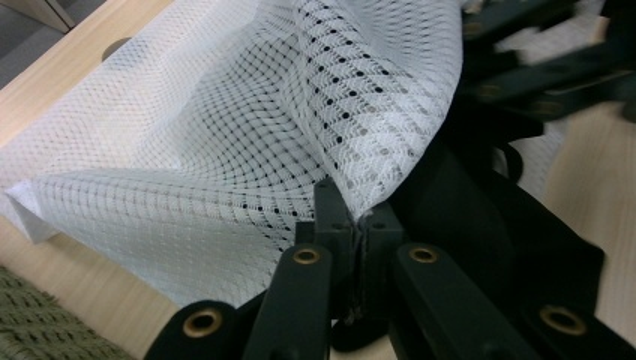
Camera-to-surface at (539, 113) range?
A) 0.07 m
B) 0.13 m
B) 0.13 m
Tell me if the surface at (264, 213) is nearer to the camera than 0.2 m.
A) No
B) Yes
B) Yes
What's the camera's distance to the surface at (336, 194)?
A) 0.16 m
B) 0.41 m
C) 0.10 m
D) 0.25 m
C) 0.10 m
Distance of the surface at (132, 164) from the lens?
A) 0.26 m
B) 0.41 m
A) 0.26 m
